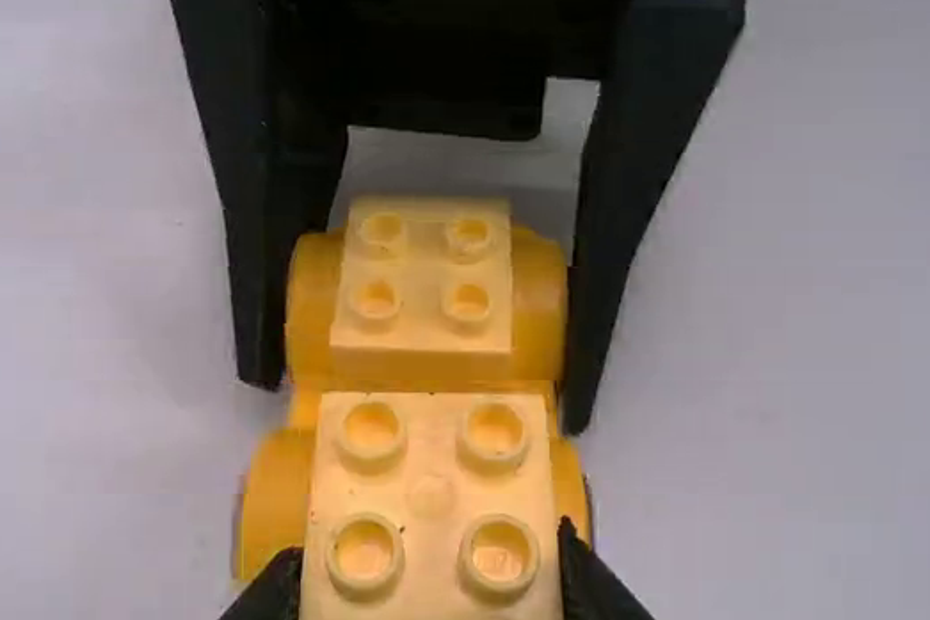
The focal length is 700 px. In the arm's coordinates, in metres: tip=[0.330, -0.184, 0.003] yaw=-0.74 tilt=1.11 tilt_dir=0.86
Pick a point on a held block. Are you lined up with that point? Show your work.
Held block: pixel (427, 606)
Going straight down, the gripper lands at: (433, 581)
Offset right in the image ≈ 0.000 m
Offset up in the image ≈ -0.006 m
Image right, in the arm's axes = (cos(yaw), sin(yaw)) = (cos(-0.74), sin(-0.74)) = (0.738, -0.674)
Image up, in the arm's axes = (-sin(yaw), cos(yaw)) = (0.674, 0.738)
Move = offset right × image right + offset up × image up = 0.000 × (0.738, -0.674) + (-0.006) × (0.674, 0.738) = (-0.004, -0.004) m
Goal = tip + move = (0.330, -0.184) + (-0.004, -0.004) = (0.326, -0.188) m
Length of the move = √((-0.004)² + (-0.004)²) = 0.006 m
Lined up (within 0.02 m)? 0.006 < 0.02, so yes
